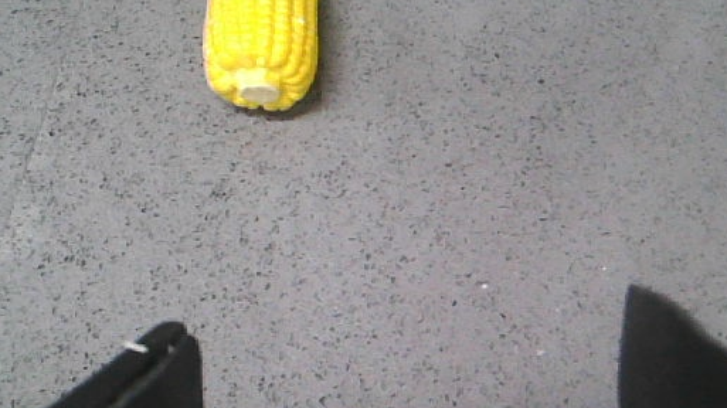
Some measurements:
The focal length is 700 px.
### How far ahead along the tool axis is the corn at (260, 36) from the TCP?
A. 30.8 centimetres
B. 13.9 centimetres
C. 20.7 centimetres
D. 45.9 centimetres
C. 20.7 centimetres

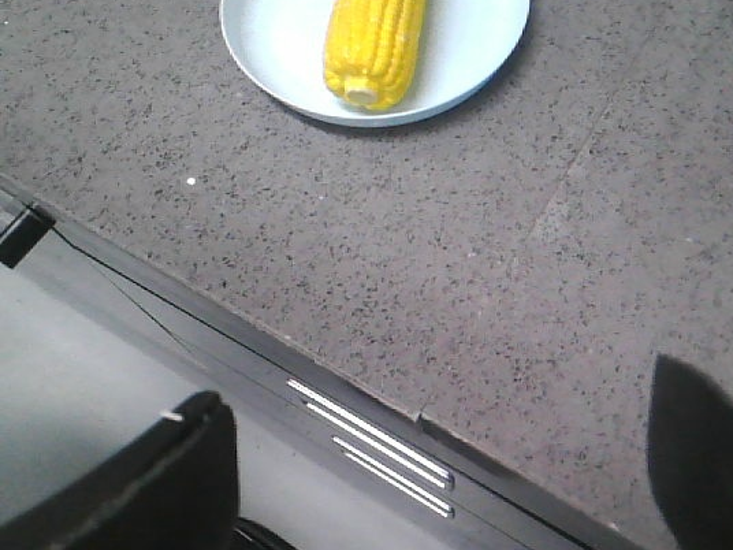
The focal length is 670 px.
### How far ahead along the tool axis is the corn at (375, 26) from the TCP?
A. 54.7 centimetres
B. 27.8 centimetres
B. 27.8 centimetres

